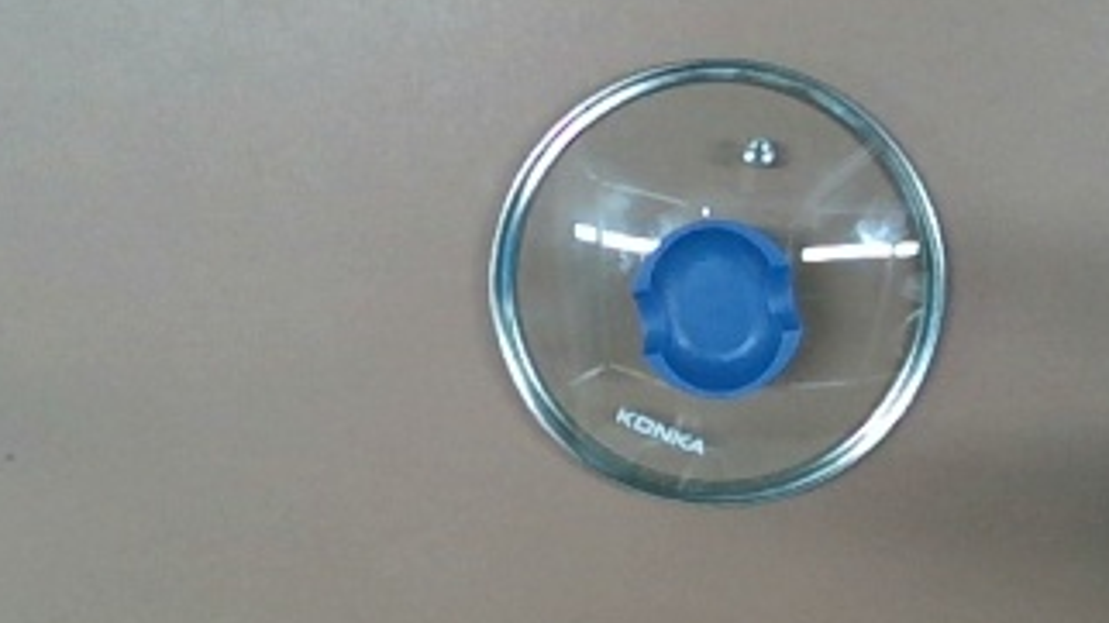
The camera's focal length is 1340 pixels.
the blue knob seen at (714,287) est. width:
53 mm
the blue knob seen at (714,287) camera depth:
455 mm
